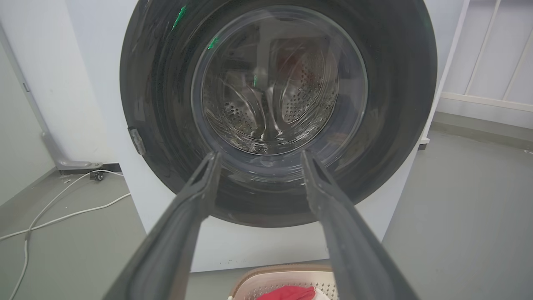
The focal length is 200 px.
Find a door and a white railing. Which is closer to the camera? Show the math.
Door: pixel (167, 104), depth ≈ 32.3 cm
White railing: pixel (481, 100), depth ≈ 129.4 cm
Depths: 32.3 < 129.4
Answer: door
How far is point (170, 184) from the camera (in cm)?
36.9
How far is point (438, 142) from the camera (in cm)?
123.2
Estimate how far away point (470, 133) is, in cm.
126.0
